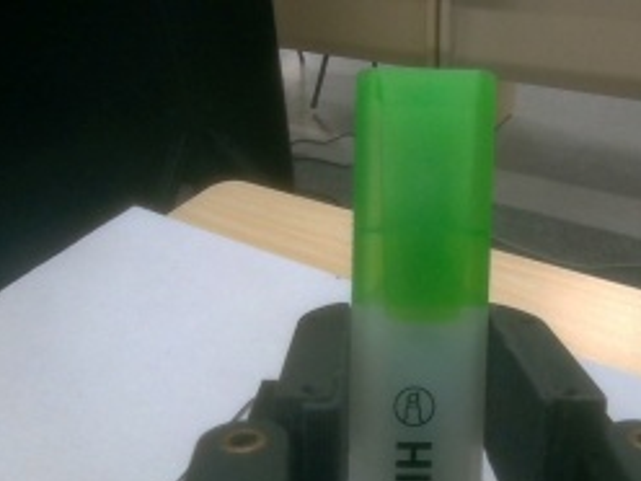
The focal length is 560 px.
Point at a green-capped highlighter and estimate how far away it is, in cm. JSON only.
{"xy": [425, 109], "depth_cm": 8.0}
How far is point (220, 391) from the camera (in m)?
0.300
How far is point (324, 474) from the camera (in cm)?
7.0
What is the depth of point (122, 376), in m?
0.314
